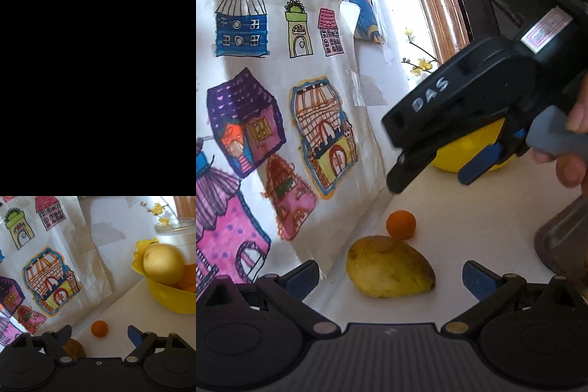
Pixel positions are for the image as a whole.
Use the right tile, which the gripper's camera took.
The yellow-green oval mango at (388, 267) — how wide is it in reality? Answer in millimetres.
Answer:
68mm
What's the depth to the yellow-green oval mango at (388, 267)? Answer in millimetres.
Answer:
165mm
